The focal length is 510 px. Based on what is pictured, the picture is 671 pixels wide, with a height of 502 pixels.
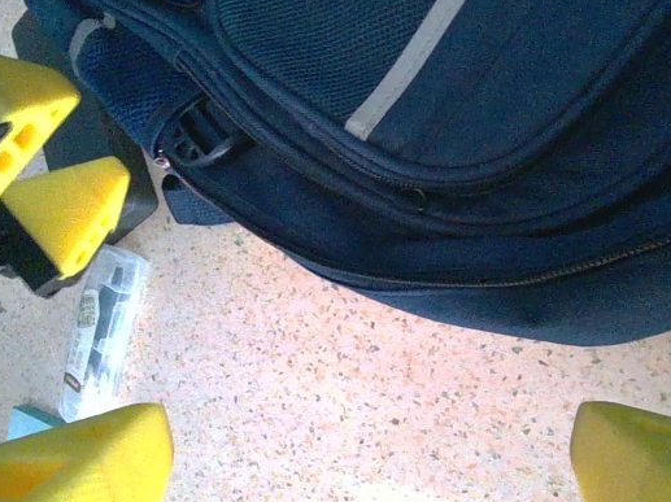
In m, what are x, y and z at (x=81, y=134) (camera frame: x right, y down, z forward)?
(-0.172, -0.079, 0.350)

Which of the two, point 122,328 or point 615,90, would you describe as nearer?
point 615,90

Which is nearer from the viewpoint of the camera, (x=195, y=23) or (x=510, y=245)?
(x=510, y=245)

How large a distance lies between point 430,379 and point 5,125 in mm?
197

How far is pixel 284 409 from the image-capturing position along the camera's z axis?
28.5 cm

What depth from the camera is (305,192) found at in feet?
0.686

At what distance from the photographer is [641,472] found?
70 millimetres

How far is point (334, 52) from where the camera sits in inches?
7.06

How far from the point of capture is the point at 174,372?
1.095 feet

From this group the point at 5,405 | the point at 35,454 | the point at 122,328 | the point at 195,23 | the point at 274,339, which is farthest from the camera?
the point at 5,405

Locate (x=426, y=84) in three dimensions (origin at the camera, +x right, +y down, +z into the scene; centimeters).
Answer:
(3.0, -5.4, 16.4)

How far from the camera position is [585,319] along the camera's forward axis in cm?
14.9

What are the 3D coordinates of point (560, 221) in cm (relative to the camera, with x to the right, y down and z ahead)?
(6.9, -0.9, 15.2)

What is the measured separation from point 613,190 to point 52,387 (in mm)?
419

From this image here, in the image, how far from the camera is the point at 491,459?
0.733 feet

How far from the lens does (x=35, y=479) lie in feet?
0.240

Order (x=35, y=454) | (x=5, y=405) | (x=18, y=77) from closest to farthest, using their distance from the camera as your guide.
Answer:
(x=35, y=454)
(x=18, y=77)
(x=5, y=405)

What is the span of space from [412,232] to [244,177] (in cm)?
8.4

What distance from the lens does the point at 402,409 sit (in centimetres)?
24.7

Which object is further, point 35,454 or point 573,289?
point 573,289

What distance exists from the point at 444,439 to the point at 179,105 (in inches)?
7.82

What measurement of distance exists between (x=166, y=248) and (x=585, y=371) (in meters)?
0.259

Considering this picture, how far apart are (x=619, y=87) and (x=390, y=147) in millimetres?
71
